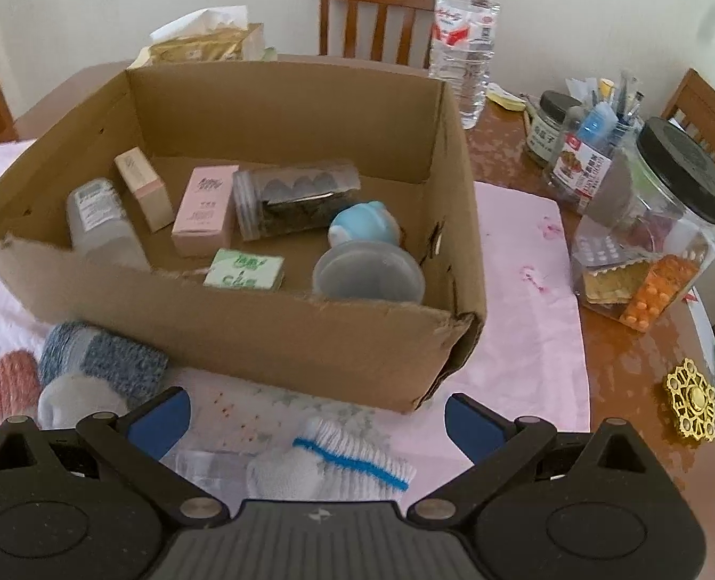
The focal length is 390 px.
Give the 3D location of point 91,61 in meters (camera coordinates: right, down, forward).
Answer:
(-1.073, -0.974, 1.169)

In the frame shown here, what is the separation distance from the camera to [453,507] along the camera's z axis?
5.8 cm

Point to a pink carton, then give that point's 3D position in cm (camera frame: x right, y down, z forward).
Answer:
(205,208), at (-11.0, -6.0, 27.0)

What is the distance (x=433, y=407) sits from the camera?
8.90 inches

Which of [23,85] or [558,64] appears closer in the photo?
[558,64]

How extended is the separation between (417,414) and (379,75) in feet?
0.787

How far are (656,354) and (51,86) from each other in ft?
7.154

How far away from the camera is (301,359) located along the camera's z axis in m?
0.177

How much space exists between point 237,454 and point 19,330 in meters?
0.204

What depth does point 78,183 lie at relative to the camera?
0.254 m

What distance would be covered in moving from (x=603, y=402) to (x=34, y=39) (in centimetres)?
215.1

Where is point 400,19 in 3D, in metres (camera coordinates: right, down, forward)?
(0.148, -0.808, 0.983)

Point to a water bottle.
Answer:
[463,33]

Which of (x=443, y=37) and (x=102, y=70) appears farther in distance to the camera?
(x=102, y=70)

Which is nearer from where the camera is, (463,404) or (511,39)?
(463,404)

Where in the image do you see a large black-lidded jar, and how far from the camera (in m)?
(652,224), 0.217 m

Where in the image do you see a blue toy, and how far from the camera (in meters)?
(365, 224), 0.253 meters

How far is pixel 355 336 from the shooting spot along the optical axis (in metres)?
0.152

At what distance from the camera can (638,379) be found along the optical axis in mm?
251

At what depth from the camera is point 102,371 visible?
17.9 cm

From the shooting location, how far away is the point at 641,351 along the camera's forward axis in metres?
0.268

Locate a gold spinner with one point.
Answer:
(691,398)

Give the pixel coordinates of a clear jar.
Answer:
(295, 198)
